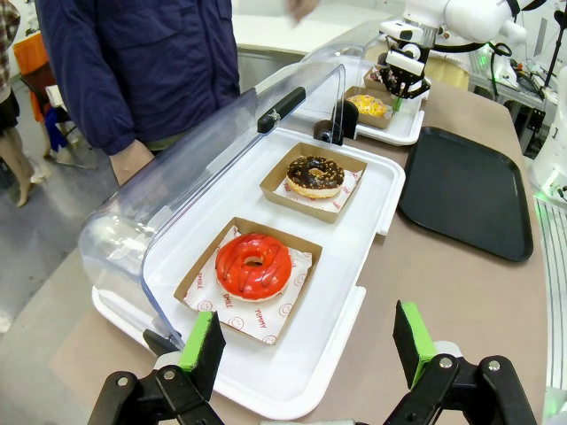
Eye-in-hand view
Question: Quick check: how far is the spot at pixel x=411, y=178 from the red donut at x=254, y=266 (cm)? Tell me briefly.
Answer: 35.1 cm or so.

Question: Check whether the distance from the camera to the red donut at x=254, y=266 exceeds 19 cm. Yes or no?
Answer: Yes

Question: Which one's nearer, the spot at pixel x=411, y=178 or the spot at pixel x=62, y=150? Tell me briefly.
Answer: The spot at pixel x=411, y=178, I think.

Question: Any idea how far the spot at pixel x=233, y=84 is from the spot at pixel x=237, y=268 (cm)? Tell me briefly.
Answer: Roughly 54.3 cm.

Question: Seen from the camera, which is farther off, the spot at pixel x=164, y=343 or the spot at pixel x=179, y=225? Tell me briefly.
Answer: The spot at pixel x=179, y=225 is more distant.

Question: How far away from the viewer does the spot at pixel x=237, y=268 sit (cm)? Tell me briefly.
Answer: I'd estimate 36.9 cm.

